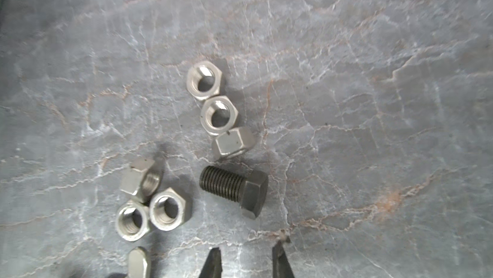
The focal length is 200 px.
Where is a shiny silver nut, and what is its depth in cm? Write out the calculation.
Position in the image: (204, 79)
Opposite edges: (186, 87), (222, 73)
Size in pixels = √((222 − 186)² + (87 − 73)²) = 39 px
Actual size ≈ 2.6 cm
Depth = focal length × actual size ÷ size in pixels = 200 × 2.6 ÷ 39 = 13.3 cm
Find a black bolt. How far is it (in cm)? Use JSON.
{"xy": [242, 190], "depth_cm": 11.9}
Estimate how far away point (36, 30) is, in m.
0.179
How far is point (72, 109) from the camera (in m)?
0.165
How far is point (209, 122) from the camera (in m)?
0.137
